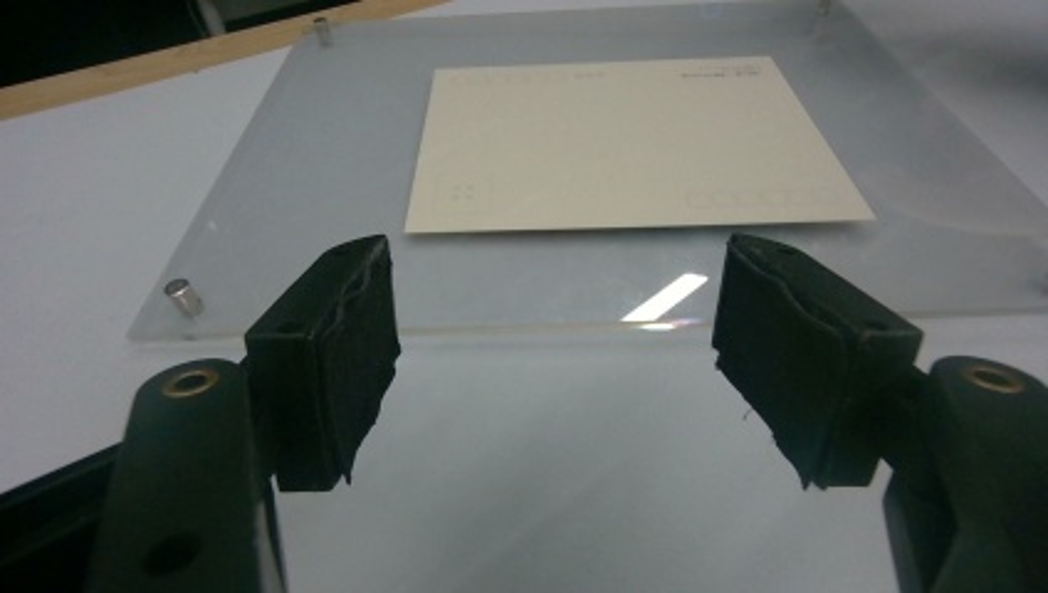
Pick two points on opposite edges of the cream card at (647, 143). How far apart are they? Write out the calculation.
Actual span ≈ 19.5 cm
Opposite edges: (421, 151), (821, 138)
Apparent span = √((821 - 421)² + (151 - 138)²) = 400 px
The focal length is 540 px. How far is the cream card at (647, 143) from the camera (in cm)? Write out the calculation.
Depth = focal length · actual span / apparent span = 540 · 19.5 / 400 = 26.3 cm
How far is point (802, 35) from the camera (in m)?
0.349
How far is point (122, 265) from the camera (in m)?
0.202
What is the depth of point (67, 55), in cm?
132.6
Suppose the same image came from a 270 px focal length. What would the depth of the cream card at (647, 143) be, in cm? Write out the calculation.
Depth = focal length · actual span / apparent span = 270 · 19.5 / 400 = 13.2 cm
